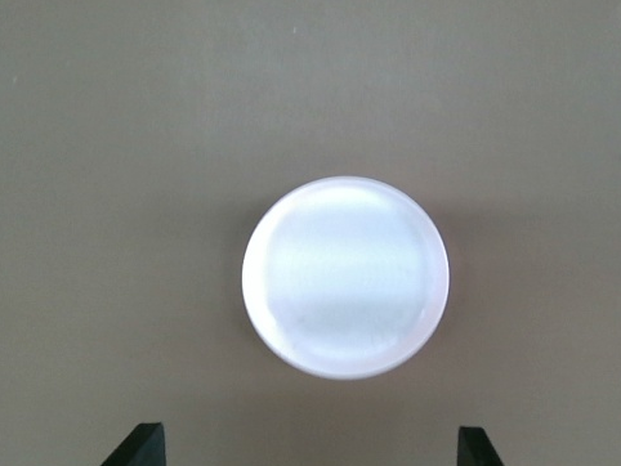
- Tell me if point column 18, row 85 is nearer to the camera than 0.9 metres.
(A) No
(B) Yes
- B
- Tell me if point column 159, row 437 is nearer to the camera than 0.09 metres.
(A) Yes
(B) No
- B
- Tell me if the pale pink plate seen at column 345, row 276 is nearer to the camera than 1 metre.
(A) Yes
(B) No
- A
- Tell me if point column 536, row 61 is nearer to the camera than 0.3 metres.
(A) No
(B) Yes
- A
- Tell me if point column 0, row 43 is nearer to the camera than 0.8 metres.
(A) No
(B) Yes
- B
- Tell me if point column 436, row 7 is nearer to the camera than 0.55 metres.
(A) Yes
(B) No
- A
